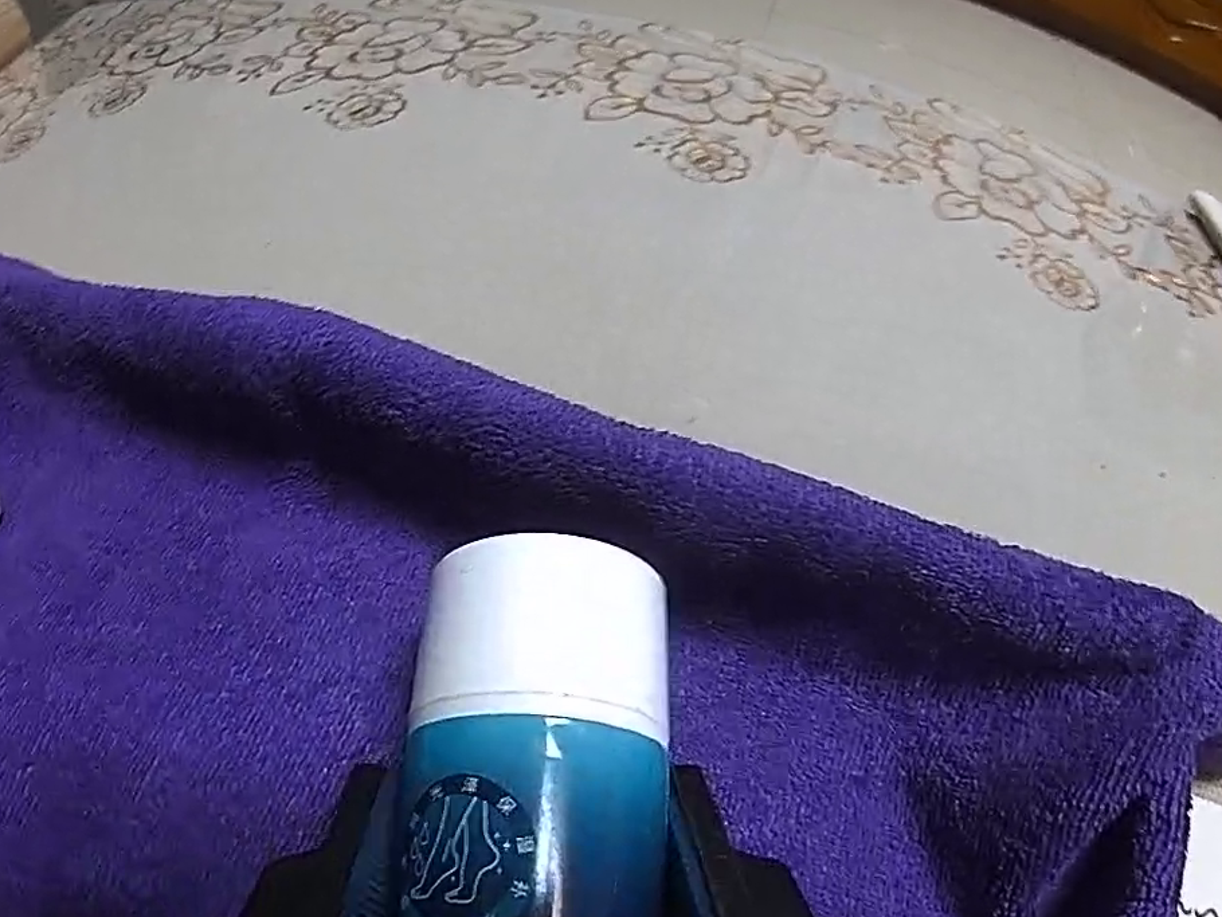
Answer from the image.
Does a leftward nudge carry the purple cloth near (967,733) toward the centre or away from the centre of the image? toward the centre
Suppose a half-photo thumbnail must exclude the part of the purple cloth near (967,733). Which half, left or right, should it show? left
